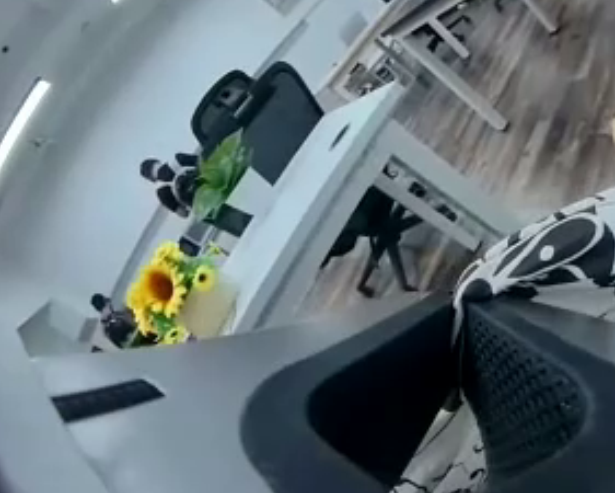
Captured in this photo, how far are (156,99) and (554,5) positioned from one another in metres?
4.554

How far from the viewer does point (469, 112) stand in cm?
168.9

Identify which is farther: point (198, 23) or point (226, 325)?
point (198, 23)

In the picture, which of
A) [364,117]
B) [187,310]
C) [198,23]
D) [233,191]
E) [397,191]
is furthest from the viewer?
[198,23]

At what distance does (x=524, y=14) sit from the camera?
1.544 metres

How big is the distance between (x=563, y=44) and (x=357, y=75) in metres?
3.110

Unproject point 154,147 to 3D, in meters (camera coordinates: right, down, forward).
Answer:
(-2.002, -1.111, 4.368)

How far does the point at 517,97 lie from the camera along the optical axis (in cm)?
129.9

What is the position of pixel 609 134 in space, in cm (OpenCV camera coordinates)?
(97.3, -31.4, 74.3)

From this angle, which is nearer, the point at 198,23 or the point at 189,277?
the point at 189,277

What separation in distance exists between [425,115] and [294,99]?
1472 mm

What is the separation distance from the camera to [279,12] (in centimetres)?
411.2

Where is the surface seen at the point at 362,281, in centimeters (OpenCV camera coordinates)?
(27.0, 18.4, 178.1)

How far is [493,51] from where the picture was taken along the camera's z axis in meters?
1.742

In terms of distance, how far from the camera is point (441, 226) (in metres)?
1.143

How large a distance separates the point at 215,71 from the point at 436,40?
294.7 centimetres

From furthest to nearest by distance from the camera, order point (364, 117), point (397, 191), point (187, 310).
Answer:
point (397, 191) → point (187, 310) → point (364, 117)

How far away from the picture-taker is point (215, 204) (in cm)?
83.0

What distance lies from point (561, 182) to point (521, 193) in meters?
0.182

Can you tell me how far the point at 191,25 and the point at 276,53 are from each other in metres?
1.212

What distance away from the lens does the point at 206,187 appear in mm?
856

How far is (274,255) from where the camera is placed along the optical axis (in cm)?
56.6

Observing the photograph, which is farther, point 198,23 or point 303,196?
point 198,23
